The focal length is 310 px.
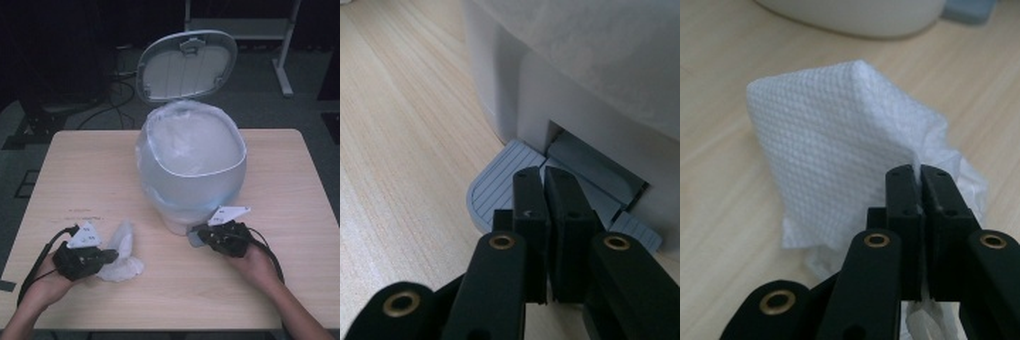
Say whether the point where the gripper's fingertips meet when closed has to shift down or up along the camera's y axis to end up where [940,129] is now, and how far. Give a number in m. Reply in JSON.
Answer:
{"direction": "up", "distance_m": 0.027}

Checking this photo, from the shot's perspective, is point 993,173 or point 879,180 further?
point 993,173

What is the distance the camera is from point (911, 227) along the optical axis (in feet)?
0.250

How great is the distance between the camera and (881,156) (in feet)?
0.408

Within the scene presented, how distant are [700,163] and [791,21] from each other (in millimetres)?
131

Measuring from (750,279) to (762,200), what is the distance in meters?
0.042

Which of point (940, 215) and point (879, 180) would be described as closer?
point (940, 215)

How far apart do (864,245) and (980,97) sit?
0.167 metres

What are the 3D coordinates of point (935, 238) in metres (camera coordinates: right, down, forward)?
(0.022, 0.017, 0.076)

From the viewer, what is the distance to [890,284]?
56 millimetres

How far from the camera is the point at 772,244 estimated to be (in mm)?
167

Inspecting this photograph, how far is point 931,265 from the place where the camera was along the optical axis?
79 mm

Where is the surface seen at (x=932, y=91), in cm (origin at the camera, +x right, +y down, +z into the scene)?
(5.6, -5.3, 20.3)

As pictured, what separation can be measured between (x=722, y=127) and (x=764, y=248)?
0.087 metres

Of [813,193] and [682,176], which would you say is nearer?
[813,193]

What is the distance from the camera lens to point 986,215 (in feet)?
0.525

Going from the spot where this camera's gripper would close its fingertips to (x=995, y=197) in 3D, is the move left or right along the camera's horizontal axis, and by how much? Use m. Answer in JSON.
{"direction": "right", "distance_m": 0.058}

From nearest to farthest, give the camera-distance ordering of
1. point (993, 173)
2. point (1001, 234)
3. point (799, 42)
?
point (1001, 234)
point (993, 173)
point (799, 42)

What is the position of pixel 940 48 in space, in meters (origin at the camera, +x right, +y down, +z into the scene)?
(0.067, -0.089, 0.220)

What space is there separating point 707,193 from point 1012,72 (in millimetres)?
211

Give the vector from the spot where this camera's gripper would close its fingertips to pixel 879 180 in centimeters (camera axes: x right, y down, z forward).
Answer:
(-1.1, -0.3, 1.7)

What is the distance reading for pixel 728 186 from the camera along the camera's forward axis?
0.186 metres

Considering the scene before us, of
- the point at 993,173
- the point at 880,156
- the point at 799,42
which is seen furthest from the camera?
the point at 799,42

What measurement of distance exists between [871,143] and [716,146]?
0.117 m

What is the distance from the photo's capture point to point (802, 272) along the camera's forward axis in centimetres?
15.5

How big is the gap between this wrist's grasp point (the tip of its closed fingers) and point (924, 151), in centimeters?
2.5

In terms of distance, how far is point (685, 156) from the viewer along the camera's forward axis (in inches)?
7.80
